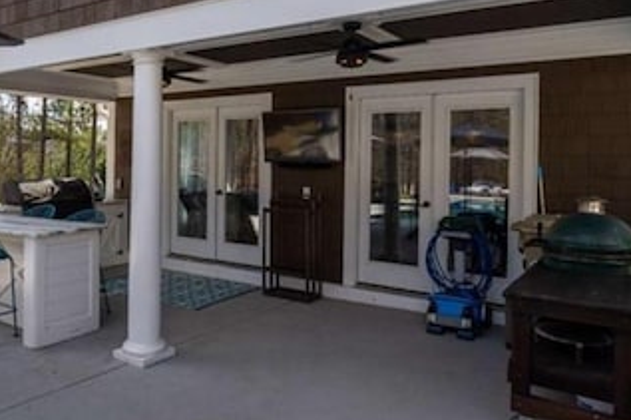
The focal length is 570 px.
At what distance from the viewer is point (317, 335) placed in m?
5.22

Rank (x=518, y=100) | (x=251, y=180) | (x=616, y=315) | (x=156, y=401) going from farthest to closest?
(x=251, y=180)
(x=518, y=100)
(x=156, y=401)
(x=616, y=315)

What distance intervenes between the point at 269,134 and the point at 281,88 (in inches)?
22.8

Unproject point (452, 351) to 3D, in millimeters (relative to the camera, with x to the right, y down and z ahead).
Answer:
(1092, 1137, 4958)

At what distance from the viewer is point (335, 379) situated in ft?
13.9

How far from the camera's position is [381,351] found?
4866 millimetres

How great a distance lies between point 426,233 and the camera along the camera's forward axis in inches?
241

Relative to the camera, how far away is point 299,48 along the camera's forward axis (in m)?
5.24

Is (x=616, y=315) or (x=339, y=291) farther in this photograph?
(x=339, y=291)

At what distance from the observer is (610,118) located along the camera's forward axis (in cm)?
526

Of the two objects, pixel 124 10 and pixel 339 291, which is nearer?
pixel 124 10

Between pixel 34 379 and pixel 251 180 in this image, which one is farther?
pixel 251 180

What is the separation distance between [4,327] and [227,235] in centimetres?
307

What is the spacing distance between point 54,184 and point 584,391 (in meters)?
6.63

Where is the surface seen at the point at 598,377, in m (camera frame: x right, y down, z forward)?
(1.51, 0.89, 3.39)

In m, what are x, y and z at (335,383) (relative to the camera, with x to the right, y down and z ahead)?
(0.11, 1.20, 4.16)

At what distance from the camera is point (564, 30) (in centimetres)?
480

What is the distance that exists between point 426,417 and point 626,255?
1.56 m

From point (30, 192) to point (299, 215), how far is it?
11.9 ft

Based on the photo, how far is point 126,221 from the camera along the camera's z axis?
825 cm

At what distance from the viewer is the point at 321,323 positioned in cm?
559

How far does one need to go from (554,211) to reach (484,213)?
598 millimetres

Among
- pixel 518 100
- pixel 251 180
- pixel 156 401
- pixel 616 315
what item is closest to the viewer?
pixel 616 315
